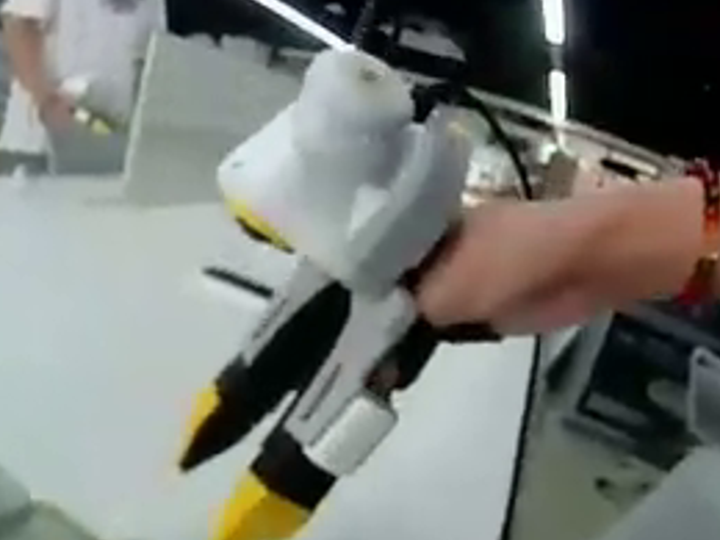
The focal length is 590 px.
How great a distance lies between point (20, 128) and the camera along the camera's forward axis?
141.3cm

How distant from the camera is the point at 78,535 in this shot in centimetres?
20.0

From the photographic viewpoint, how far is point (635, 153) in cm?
540.8

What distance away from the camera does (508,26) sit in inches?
190.00

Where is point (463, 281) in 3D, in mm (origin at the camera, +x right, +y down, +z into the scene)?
(39, 3, 220)

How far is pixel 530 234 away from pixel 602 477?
271.4 centimetres

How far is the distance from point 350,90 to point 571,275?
0.108 metres

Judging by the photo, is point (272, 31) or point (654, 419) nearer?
point (654, 419)

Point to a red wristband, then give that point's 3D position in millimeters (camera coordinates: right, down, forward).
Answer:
[713, 228], at (140, -23, 203)

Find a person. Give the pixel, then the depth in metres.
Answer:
(87, 23), 1.382 metres

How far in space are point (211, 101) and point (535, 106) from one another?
492.9 cm

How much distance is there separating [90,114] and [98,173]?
170 millimetres

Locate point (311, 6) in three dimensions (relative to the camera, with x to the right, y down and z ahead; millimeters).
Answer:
(-344, -2426, 5016)

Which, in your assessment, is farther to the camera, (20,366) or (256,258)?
(256,258)

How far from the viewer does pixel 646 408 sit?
2737 mm

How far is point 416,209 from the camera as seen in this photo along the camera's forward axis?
204 mm

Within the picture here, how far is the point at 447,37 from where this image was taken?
515.0 cm

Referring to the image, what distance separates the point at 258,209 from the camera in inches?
7.96

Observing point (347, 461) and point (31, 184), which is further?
point (31, 184)
